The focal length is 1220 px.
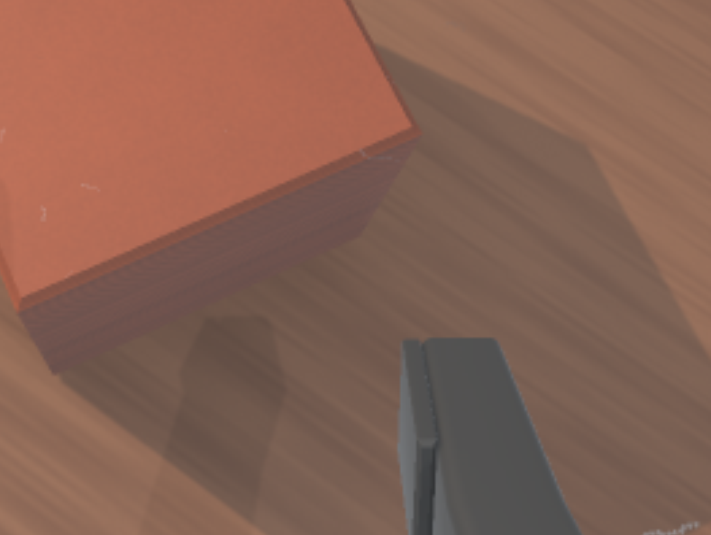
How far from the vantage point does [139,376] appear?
200 millimetres

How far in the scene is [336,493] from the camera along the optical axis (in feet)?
0.66

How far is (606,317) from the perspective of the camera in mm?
214

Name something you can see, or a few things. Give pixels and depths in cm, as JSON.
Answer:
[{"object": "block", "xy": [144, 77], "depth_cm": 15.3}]

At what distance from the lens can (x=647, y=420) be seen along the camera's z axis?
0.21 metres

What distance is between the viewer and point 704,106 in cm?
22.6

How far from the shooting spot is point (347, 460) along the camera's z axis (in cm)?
20.2

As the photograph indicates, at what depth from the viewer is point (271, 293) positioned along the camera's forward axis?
0.21 meters
